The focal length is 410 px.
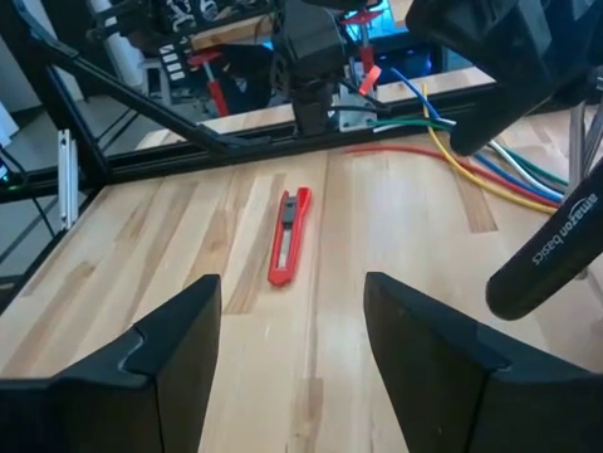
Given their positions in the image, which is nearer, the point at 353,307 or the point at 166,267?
the point at 353,307

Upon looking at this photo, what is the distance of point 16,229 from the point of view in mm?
2455

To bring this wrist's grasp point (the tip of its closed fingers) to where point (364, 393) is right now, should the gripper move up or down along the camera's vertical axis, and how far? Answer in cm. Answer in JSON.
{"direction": "down", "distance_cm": 9.9}

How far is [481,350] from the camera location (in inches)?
2.72

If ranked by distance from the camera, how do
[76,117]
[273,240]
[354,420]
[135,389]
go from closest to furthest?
[135,389]
[354,420]
[273,240]
[76,117]

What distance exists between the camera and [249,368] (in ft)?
1.074

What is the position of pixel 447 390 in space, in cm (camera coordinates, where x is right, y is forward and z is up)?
(2.4, 7.0, -2.7)

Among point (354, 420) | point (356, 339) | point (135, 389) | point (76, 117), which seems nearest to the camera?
point (135, 389)

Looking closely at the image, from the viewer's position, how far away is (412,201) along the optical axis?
1.461 feet

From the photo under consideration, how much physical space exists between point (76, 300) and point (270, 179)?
280 mm

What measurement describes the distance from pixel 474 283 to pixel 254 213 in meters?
0.255

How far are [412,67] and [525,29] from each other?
5.993 ft

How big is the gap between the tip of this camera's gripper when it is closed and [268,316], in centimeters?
26.5

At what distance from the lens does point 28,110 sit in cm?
382.7

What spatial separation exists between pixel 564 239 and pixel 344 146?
1.411 ft

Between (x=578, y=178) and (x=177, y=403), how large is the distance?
0.246 meters

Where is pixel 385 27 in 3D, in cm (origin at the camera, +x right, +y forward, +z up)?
(33.3, 166.8, 80.1)

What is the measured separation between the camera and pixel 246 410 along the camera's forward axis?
300mm

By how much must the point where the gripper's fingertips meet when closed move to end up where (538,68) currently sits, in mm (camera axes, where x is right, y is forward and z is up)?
(87, 50, 77)

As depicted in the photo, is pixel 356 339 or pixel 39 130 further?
pixel 39 130

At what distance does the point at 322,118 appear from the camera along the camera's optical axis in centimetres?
55.6

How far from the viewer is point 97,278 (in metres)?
0.463

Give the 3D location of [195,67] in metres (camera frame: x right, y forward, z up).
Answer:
(-0.490, 1.844, 0.733)

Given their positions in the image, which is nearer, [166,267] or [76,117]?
[166,267]

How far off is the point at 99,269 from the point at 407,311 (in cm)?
47.4

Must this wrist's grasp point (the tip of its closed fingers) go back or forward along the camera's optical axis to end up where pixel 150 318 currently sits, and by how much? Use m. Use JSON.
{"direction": "back", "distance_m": 0.033}

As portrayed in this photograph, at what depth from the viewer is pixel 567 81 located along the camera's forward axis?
156 mm
